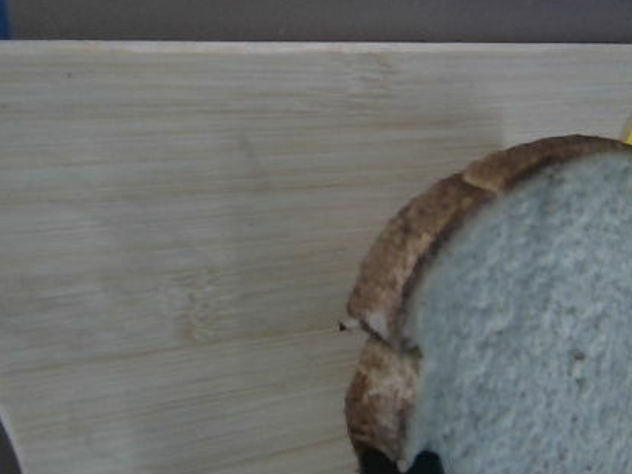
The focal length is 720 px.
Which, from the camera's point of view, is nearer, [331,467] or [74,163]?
[74,163]

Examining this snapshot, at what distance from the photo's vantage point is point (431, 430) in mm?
145

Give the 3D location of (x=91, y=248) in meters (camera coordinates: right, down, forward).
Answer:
(-0.052, 0.003, 0.170)

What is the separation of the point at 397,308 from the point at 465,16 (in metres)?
0.11

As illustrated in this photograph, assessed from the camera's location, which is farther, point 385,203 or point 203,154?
point 385,203

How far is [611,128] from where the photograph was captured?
22.0 cm

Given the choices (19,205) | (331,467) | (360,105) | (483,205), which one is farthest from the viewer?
(331,467)

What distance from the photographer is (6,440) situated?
18.6 cm

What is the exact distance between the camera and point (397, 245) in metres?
0.14

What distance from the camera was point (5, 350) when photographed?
0.17 meters

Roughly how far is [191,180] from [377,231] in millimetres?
54

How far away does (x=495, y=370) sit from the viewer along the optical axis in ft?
0.50

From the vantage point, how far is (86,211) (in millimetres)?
167

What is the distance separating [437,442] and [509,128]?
0.10 metres

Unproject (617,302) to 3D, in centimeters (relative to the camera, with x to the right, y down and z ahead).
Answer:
(7.2, 1.6, 16.8)

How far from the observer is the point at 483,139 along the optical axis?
20.4 centimetres

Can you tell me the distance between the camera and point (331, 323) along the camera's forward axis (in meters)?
0.20

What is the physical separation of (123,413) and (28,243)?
49 millimetres

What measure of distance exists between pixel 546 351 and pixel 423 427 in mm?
36

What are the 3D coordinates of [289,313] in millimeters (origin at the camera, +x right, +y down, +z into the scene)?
(-7, 20, 192)

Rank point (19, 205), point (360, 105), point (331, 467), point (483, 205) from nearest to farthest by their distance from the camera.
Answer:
point (483, 205) → point (19, 205) → point (360, 105) → point (331, 467)

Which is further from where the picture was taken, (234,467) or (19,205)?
(234,467)

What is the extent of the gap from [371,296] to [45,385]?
0.09 metres
